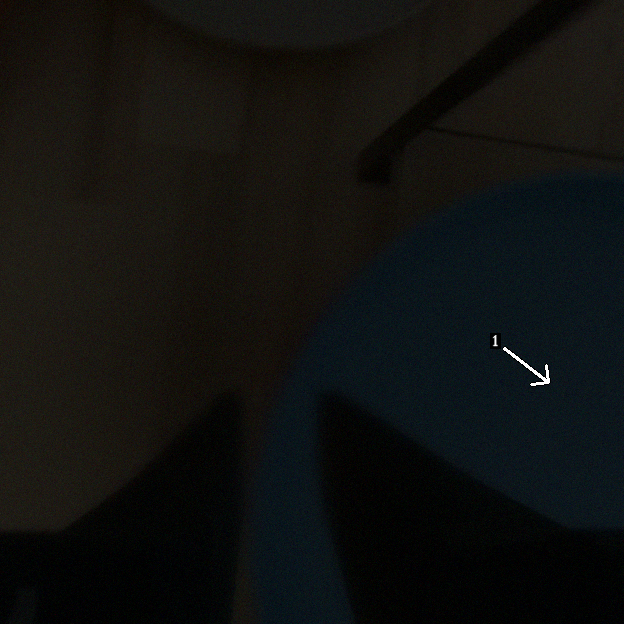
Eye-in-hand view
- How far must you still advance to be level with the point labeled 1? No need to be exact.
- 7 cm
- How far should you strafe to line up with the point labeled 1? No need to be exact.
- Right 10 cm
